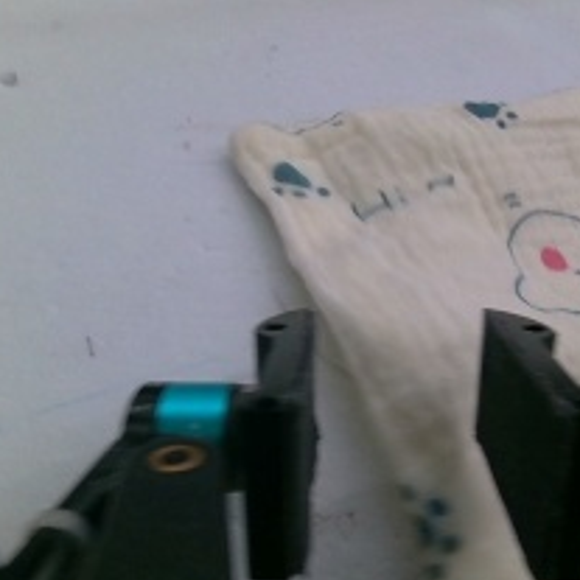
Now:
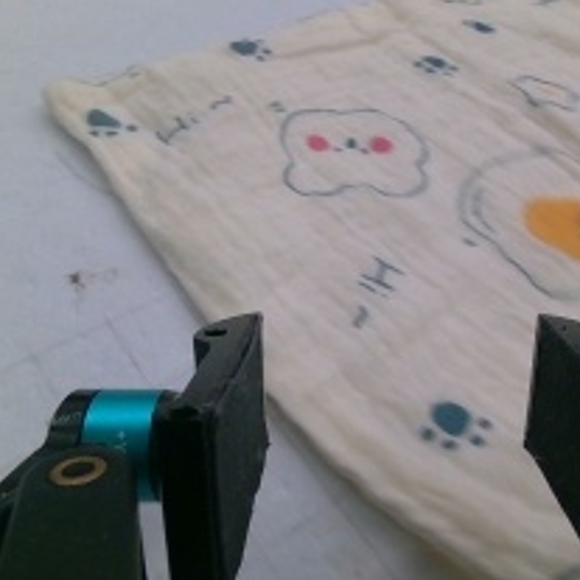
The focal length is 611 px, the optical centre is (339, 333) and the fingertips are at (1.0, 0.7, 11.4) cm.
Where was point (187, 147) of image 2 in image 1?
[390, 229]
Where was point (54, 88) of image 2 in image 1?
[243, 133]
